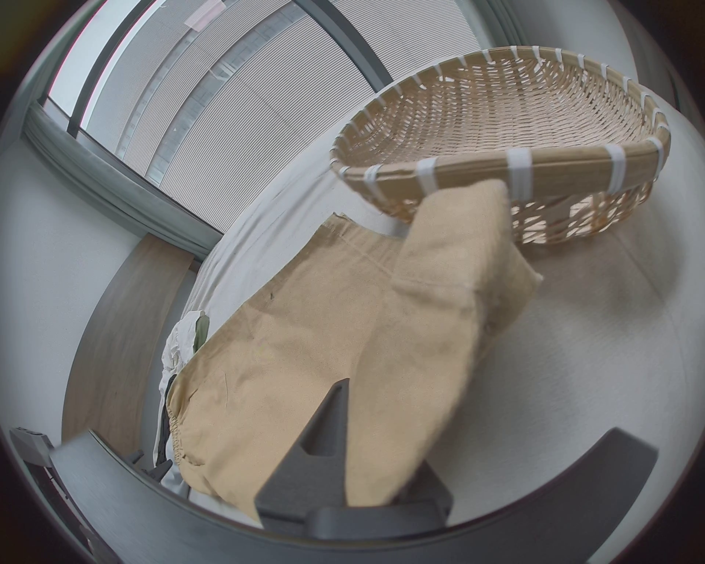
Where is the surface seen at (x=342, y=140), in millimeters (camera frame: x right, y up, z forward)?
(-9, 137, 157)

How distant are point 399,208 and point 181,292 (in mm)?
1399

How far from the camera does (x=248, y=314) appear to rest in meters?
0.23

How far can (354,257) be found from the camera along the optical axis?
16.2 centimetres

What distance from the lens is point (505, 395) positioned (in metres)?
0.07

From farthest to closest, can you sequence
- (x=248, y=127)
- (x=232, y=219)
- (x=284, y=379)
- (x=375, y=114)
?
(x=232, y=219), (x=248, y=127), (x=375, y=114), (x=284, y=379)

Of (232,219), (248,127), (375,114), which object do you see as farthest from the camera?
(232,219)

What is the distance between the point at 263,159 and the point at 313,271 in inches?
43.20

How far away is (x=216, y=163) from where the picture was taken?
0.84m

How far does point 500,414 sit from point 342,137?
24.1 centimetres

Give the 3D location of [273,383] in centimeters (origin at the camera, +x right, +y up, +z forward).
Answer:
(-7.0, -8.9, 15.1)

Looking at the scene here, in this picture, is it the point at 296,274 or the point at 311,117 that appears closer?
the point at 296,274

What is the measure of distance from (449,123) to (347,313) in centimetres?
25.0

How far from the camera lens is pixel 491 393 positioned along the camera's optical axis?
7.3 cm

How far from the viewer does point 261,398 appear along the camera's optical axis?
149mm

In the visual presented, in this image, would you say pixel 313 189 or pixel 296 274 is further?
pixel 313 189

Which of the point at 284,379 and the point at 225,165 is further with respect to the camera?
the point at 225,165

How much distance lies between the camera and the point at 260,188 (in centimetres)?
101.4

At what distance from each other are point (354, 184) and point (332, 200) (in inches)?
7.91

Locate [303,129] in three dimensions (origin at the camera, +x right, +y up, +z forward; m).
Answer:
(-0.262, 0.838, 0.851)

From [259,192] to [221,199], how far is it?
25.5cm

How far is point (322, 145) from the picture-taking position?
22.71 inches

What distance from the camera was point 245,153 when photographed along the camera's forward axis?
0.86m
